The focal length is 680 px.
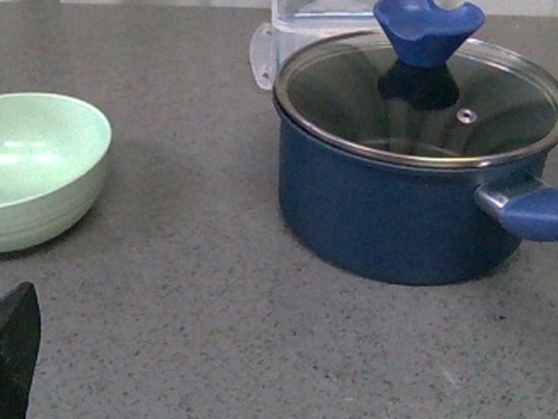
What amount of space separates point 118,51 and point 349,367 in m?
0.428

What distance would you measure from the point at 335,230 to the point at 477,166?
8.9 centimetres

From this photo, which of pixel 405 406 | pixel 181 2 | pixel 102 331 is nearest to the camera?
pixel 405 406

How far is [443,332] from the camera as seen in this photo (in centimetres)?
36.4

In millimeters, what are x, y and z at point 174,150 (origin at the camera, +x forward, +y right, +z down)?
(503, -78, -44)

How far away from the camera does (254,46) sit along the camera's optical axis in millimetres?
635

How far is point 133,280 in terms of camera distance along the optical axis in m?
0.389

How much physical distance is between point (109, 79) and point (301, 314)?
0.329 meters

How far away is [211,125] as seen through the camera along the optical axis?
1.756 feet

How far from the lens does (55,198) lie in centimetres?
36.8

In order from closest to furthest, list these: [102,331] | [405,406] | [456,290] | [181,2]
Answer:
[405,406]
[102,331]
[456,290]
[181,2]

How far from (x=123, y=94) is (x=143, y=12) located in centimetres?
19.7

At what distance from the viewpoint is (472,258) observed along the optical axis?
37.7 cm

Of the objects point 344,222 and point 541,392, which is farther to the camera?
point 344,222

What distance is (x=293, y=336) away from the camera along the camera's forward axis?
35.9 cm

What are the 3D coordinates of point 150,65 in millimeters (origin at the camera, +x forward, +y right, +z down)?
(623, -121, -135)

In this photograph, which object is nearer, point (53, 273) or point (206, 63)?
point (53, 273)

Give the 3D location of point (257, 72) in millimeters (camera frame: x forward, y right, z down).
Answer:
(602, -20, -123)

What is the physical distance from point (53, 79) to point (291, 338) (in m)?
0.368

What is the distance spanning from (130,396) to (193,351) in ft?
0.126

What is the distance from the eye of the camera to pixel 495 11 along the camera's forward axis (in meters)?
0.757

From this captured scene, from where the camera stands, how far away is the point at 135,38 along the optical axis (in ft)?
2.215
